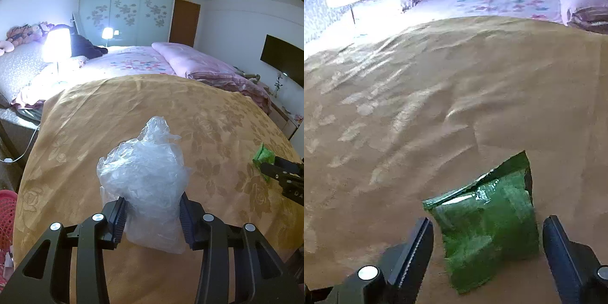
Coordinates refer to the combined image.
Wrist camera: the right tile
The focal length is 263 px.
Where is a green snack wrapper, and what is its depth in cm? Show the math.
Location: (487, 216)
Endpoints: (470, 184), (510, 262)
Size in pixels = √((510 − 470)² + (262 − 184)²) = 88 px
Actual size ≈ 4.3 cm
Distance from the camera = focal length × actual size / size in pixels = 263 × 4.3 / 88 = 12.9 cm
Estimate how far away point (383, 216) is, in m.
0.145
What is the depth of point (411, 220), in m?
0.142
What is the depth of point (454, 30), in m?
0.338
